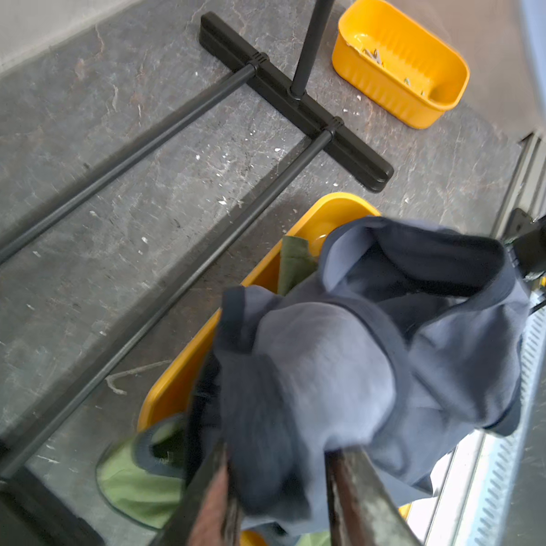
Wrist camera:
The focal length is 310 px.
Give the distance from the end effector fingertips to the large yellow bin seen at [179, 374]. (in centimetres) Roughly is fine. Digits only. 22
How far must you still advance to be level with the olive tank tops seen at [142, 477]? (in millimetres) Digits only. 75
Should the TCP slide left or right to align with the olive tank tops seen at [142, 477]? left
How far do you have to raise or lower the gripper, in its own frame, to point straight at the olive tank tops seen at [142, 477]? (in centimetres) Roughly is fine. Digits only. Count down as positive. 15
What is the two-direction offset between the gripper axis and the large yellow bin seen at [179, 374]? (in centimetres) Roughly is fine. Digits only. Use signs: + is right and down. (-10, 13)
